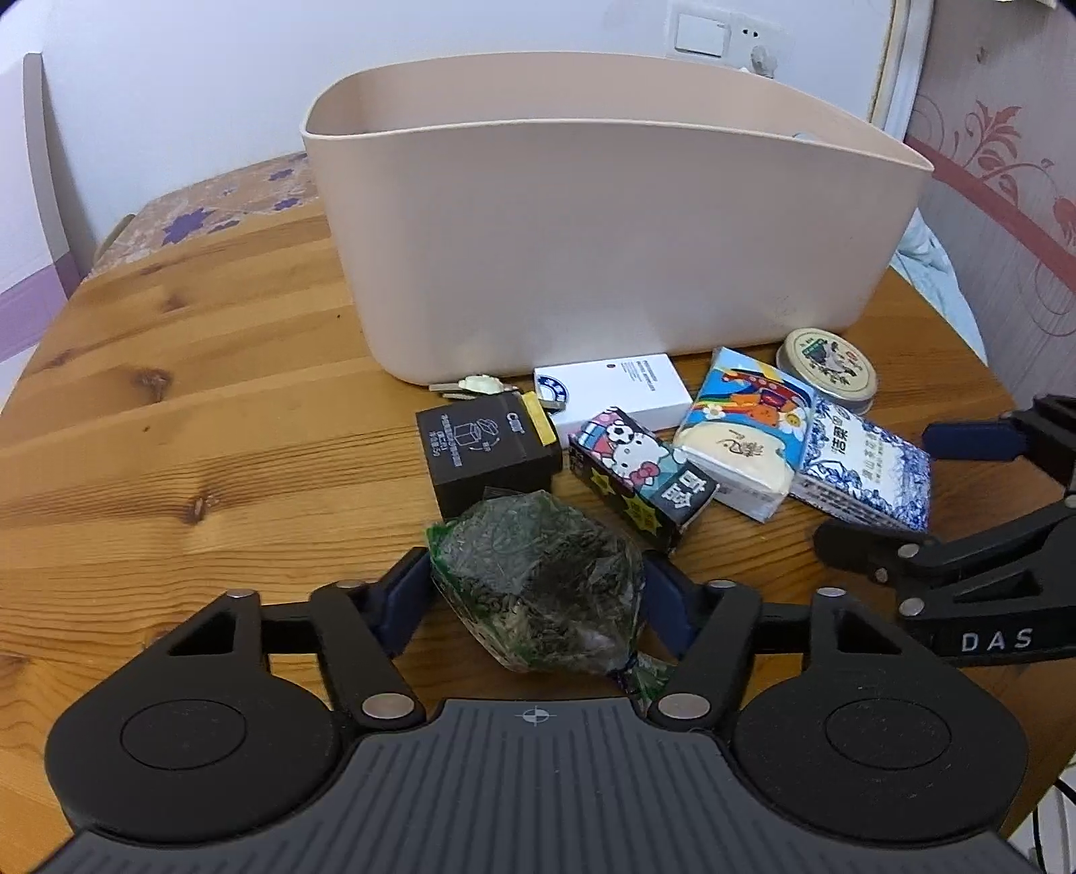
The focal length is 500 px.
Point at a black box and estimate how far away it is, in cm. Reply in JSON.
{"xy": [481, 451], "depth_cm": 15.9}
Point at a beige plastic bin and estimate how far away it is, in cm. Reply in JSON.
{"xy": [606, 222], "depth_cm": 15.5}
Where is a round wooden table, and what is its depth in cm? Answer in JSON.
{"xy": [202, 417], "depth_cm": 21.0}
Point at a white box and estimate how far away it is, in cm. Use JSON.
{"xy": [616, 397], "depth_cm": 20.0}
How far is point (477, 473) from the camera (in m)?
0.154
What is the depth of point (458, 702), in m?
0.062
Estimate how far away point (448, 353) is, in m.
0.194
